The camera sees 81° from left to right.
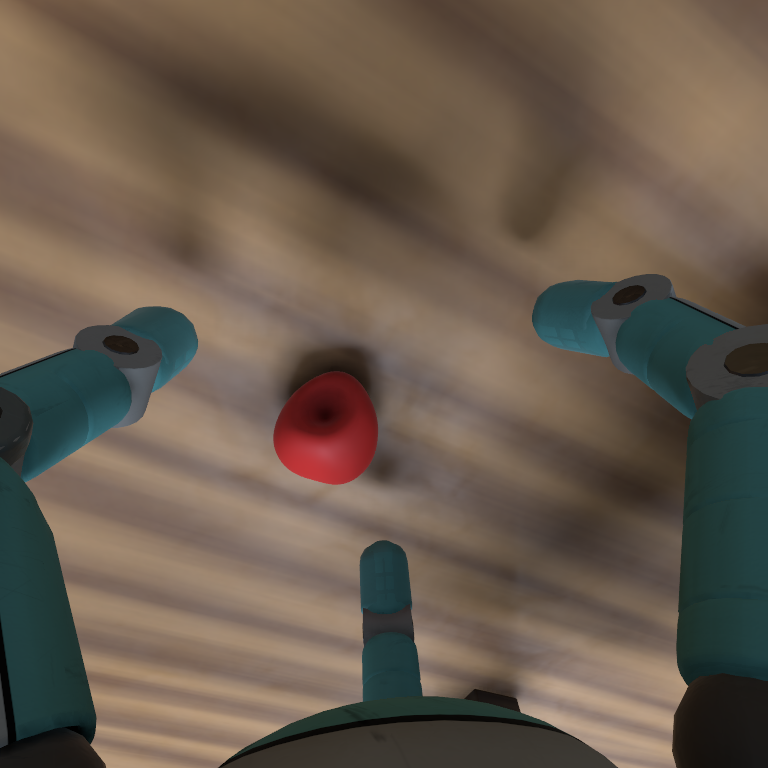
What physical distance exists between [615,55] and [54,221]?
0.20 metres

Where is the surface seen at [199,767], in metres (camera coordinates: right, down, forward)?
(-0.150, 0.311, 0.362)

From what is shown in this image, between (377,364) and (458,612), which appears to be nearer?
(377,364)

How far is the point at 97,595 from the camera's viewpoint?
0.26 metres

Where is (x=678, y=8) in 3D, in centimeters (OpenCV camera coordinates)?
(9.5, -12.1, 14.3)

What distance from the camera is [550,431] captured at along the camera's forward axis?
0.22 meters

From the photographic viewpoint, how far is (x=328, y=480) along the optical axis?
18.3 centimetres

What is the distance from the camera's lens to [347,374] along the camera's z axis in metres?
0.19

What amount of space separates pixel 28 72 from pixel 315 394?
138 mm

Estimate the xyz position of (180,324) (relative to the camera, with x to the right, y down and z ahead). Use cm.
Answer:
(-6.2, -1.8, 13.6)

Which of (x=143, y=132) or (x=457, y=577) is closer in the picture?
(x=143, y=132)

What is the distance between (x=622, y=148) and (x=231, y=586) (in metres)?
0.29

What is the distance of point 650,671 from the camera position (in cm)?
33.6

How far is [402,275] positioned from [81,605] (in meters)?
0.27

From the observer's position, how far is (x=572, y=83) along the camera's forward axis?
0.15 m

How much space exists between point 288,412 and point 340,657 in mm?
216

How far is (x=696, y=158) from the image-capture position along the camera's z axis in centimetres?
16.5

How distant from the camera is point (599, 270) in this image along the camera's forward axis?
183mm

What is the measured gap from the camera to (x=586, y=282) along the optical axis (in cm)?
13.5

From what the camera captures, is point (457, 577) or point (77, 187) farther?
point (457, 577)

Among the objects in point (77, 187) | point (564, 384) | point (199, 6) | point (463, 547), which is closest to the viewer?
point (199, 6)

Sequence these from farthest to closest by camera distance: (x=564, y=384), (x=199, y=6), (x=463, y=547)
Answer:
(x=463, y=547), (x=564, y=384), (x=199, y=6)

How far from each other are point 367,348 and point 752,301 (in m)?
0.17
